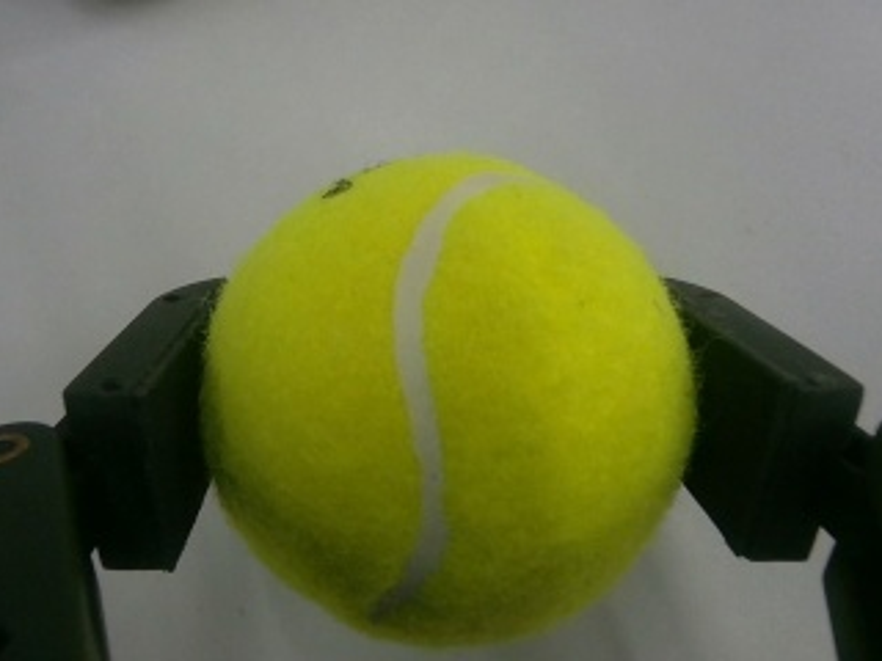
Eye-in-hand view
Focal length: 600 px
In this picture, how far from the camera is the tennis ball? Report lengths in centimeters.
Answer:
6.4 centimetres
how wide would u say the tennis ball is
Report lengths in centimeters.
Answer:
6.1 centimetres
